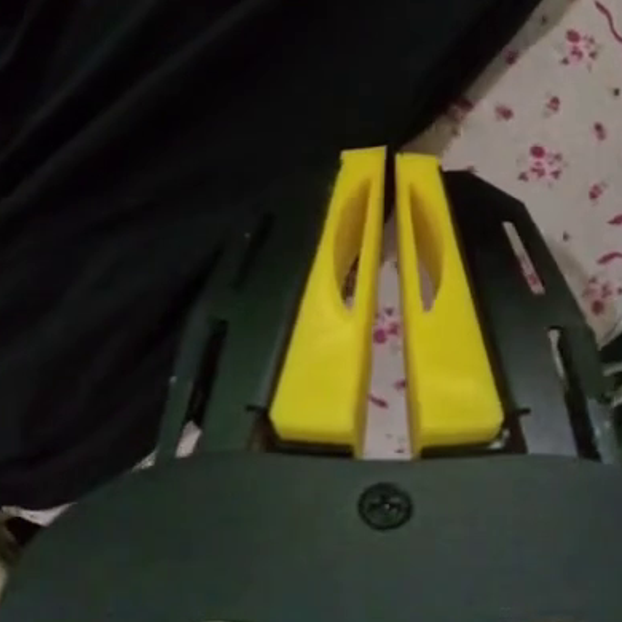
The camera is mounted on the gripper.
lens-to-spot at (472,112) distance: 180 mm
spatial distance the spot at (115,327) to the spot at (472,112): 213 mm
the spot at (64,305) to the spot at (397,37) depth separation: 74 mm
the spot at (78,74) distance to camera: 212 mm
